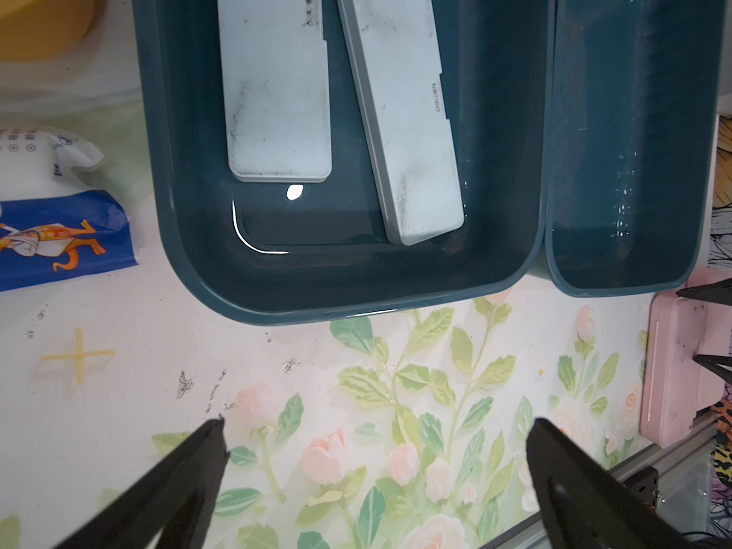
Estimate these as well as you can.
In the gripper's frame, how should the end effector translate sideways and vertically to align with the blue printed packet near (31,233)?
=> left 17.7 centimeters, then up 2.8 centimeters
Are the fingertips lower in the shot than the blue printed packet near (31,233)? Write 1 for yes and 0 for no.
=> 1
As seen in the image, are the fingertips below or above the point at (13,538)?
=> above
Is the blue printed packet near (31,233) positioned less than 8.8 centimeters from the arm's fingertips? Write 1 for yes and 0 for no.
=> 0
